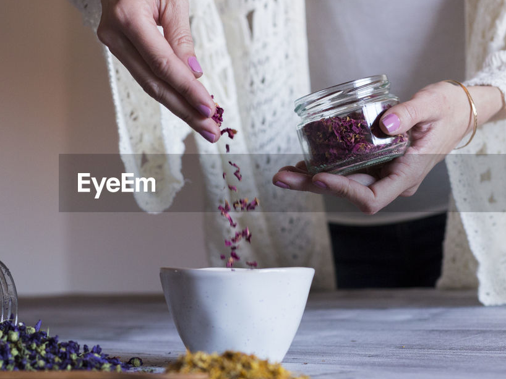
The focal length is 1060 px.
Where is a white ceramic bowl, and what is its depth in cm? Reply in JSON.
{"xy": [237, 308], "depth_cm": 73.3}
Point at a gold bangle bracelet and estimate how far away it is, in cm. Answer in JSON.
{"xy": [472, 113], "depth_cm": 105.3}
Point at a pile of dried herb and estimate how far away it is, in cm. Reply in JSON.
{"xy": [13, 350], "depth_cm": 72.4}
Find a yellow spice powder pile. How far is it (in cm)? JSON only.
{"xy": [234, 371], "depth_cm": 67.8}
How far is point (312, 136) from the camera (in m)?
0.931
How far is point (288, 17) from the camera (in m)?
1.342
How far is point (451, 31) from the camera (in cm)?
135.4
